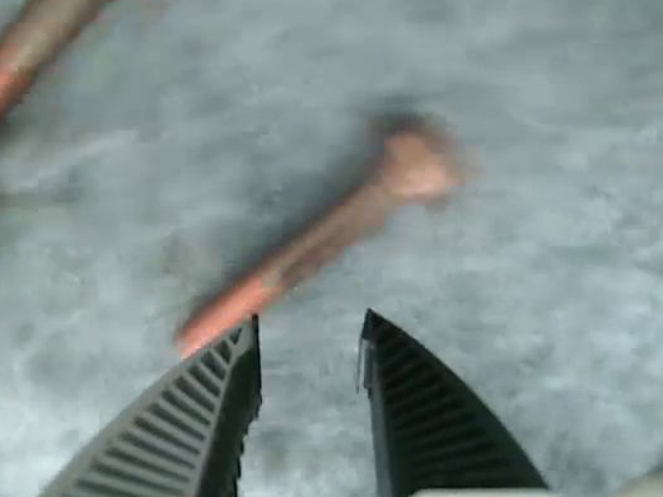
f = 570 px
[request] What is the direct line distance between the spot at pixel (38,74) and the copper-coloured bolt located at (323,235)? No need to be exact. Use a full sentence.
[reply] The straight-line distance between the spot at pixel (38,74) and the copper-coloured bolt located at (323,235) is 7 centimeters.
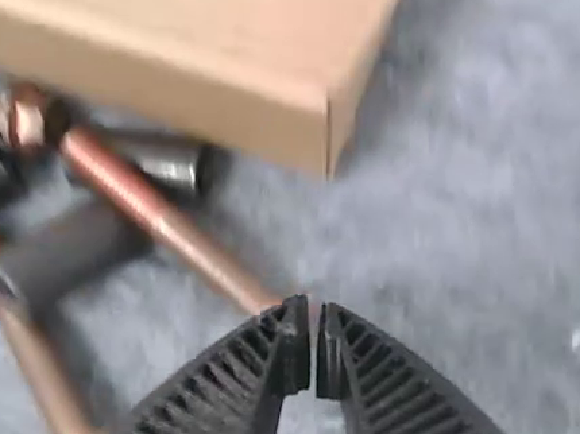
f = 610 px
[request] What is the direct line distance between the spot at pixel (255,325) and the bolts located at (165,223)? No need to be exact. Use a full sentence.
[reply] The straight-line distance between the spot at pixel (255,325) and the bolts located at (165,223) is 4 centimeters.
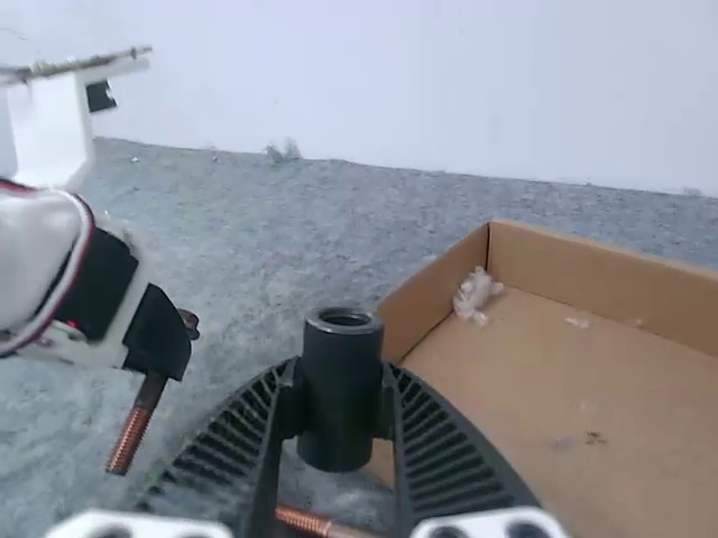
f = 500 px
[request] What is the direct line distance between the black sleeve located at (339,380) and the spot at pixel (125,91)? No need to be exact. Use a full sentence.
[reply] The straight-line distance between the black sleeve located at (339,380) and the spot at pixel (125,91) is 67 centimeters.
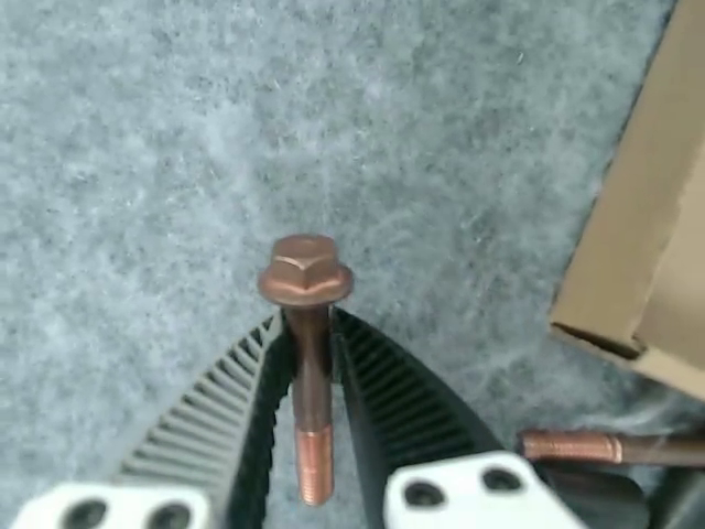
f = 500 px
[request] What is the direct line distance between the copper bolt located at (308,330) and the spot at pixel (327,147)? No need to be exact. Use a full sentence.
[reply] The straight-line distance between the copper bolt located at (308,330) and the spot at pixel (327,147) is 5 centimeters.
